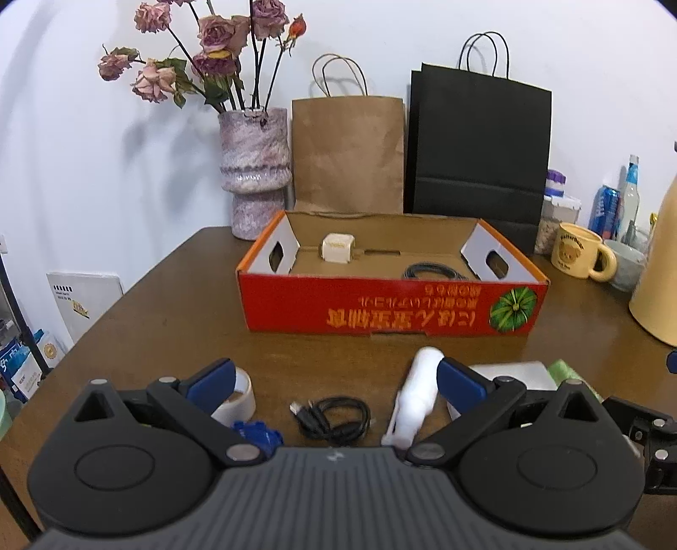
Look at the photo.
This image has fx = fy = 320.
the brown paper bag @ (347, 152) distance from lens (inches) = 20.7
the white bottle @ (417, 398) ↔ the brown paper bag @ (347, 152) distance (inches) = 17.4
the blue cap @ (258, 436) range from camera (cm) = 18.9
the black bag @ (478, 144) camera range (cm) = 45.6
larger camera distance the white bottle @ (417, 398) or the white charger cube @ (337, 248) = white charger cube
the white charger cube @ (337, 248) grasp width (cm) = 4.8
